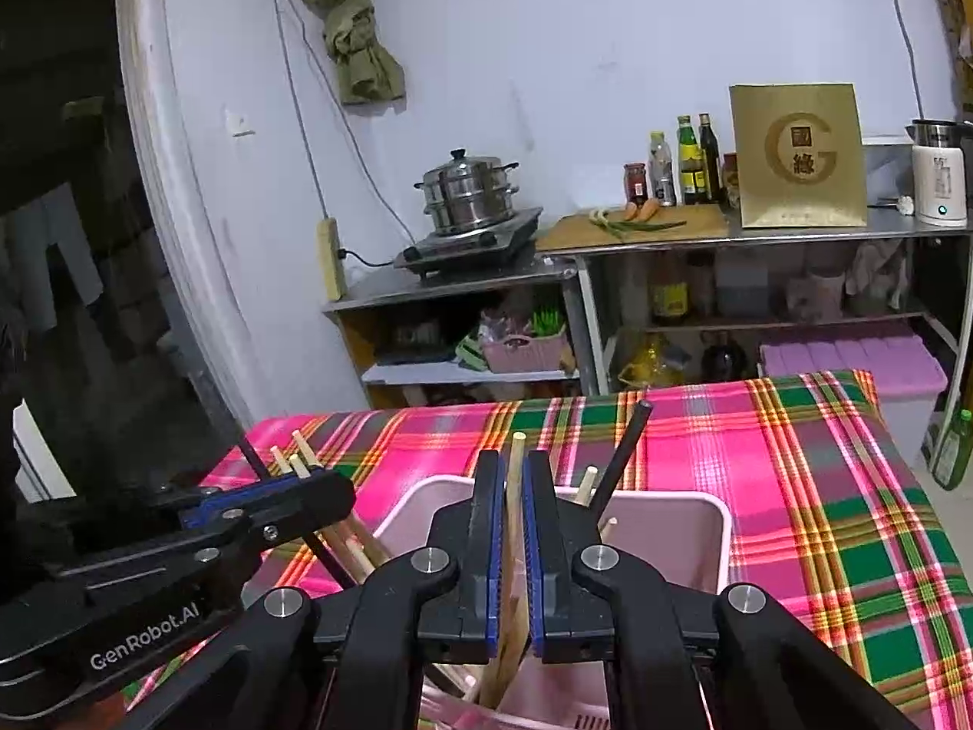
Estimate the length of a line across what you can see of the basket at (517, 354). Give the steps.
Physical size ≈ 21.8 cm
Edge pixels: (486, 361), (568, 345)
Apparent size = √((568 - 486)² + (361 - 345)²) = 84 px
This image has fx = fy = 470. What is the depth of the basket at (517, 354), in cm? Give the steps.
Depth = focal length × physical size / apparent size = 470 × 21.8 / 84 = 122.0 cm
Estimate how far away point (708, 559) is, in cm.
15.9
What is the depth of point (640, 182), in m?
1.294
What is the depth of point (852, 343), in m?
1.068
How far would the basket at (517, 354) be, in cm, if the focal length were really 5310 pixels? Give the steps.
Depth = focal length × physical size / apparent size = 5310 × 21.8 / 84 = 1378.1 cm
